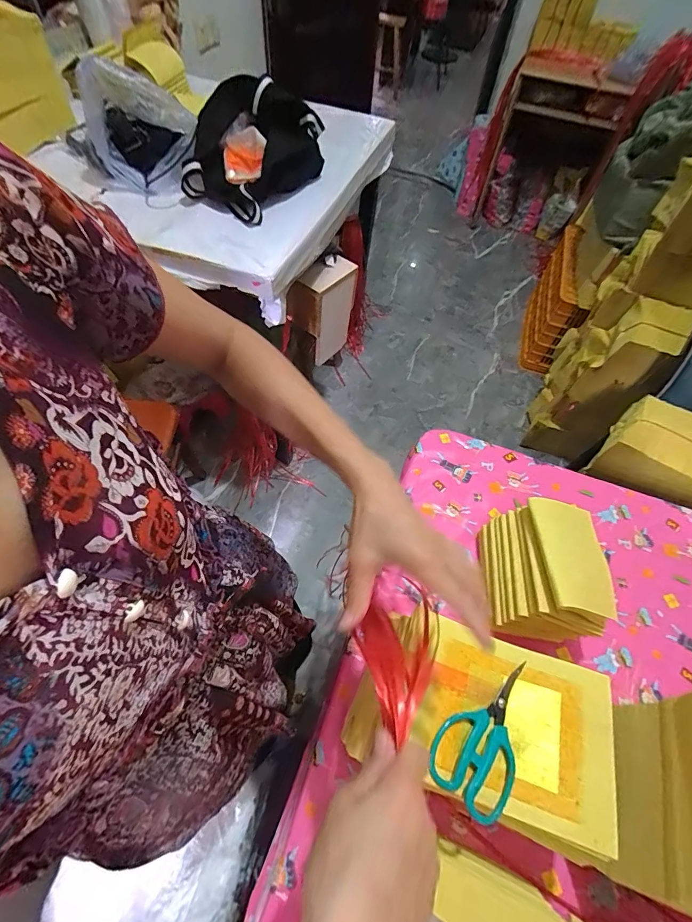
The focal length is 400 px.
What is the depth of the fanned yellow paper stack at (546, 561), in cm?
57.6
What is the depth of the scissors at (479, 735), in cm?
42.3
